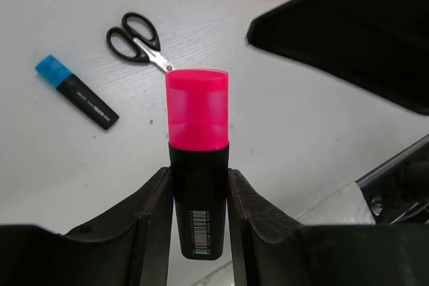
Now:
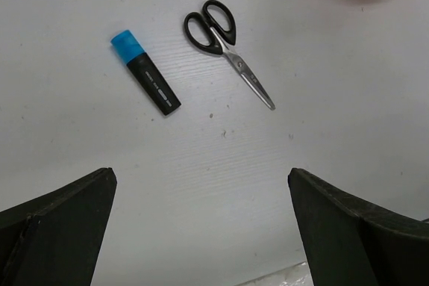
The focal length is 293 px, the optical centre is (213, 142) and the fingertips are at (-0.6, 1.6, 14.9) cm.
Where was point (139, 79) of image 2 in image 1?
[72, 100]
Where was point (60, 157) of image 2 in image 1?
[5, 193]
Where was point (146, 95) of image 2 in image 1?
[83, 114]
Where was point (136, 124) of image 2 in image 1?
[79, 144]
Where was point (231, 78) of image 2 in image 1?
[163, 83]
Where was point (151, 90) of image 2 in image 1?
[86, 109]
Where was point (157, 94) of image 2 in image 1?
[93, 112]
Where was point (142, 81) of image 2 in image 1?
[75, 102]
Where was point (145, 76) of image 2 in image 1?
[77, 97]
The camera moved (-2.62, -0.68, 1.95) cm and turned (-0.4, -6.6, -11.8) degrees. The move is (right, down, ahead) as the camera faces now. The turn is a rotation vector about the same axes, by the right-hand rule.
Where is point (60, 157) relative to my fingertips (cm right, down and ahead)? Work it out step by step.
Match in image 1: (5, 193)
Lens distortion: small, but there's too little parallax to triangulate reliably
Estimated depth: about 31.5 cm
Right of the camera: about -16.6 cm
Down from the camera: about 1.6 cm
From the fingertips = (right, down, depth) - fingertips = (-16.6, 1.6, 31.5) - (-0.6, 1.6, 14.9) = (-16.0, 0.0, 16.6) cm
Between the fingers? no
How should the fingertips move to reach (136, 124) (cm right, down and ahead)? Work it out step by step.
Match in image 1: (79, 144)
Lens distortion: small, but there's too little parallax to triangulate reliably
Estimated depth: about 33.6 cm
Right of the camera = (x - centre x) * depth / focal length = (136 - 213) * 33.6 / 293 = -8.8 cm
Down from the camera = (y - centre y) * depth / focal length = (124 - 142) * 33.6 / 293 = -2.1 cm
From the fingertips = (right, down, depth) - fingertips = (-8.8, -2.1, 33.6) - (-0.6, 1.6, 14.9) = (-8.2, -3.7, 18.7) cm
Between the fingers? no
